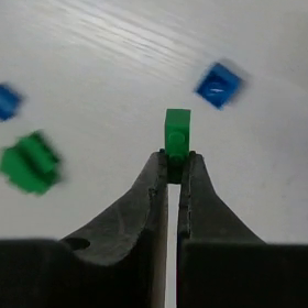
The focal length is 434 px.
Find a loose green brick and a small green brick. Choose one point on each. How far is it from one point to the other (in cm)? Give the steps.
Loose green brick: pixel (30, 162), depth ≈ 25.1 cm
Small green brick: pixel (177, 131), depth ≈ 13.4 cm
Difference across the image ≈ 9.3 cm
Depth difference = 25.1 − 13.4 = 11.7 cm
Total distance = √(difference across the image² + depth difference²) = √(9.3² + 11.7²) = 14.9 cm
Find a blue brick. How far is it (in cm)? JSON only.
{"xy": [219, 85], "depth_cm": 20.4}
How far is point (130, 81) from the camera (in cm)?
22.3
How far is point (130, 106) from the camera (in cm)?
22.9
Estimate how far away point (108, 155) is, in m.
0.245
